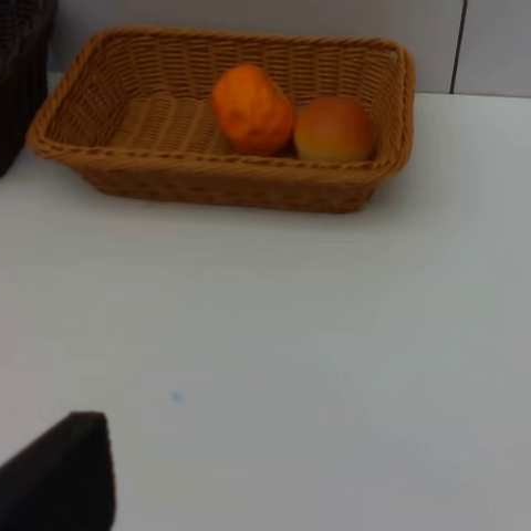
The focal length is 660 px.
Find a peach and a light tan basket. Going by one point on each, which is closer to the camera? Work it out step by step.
Peach: at (332, 127), depth ≈ 49.1 cm
Light tan basket: at (142, 123), depth ≈ 57.6 cm
Depths: 49.1 < 57.6
Closer to the camera: peach
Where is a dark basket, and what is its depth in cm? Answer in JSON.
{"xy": [3, 79], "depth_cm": 49.6}
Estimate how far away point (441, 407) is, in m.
0.384
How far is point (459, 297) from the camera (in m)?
0.441
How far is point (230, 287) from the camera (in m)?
0.452
